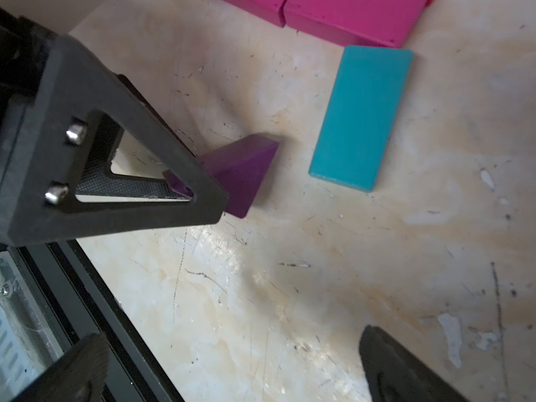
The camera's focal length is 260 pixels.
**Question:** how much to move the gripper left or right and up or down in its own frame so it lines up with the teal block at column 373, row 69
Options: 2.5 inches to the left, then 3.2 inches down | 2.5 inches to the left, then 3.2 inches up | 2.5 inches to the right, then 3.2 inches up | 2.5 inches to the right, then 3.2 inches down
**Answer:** 2.5 inches to the right, then 3.2 inches up

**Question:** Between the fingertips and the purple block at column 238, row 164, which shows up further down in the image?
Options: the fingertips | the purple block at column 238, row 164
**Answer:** the fingertips

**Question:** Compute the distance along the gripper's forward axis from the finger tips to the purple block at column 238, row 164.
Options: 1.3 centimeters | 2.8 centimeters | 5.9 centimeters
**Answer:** 5.9 centimeters

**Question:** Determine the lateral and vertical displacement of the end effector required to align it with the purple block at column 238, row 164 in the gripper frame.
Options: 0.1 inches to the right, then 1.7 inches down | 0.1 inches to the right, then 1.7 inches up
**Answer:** 0.1 inches to the right, then 1.7 inches up

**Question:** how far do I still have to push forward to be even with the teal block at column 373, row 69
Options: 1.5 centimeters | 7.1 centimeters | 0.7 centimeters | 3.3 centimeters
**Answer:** 7.1 centimeters

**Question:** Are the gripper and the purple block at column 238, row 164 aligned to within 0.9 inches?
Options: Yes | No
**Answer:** No

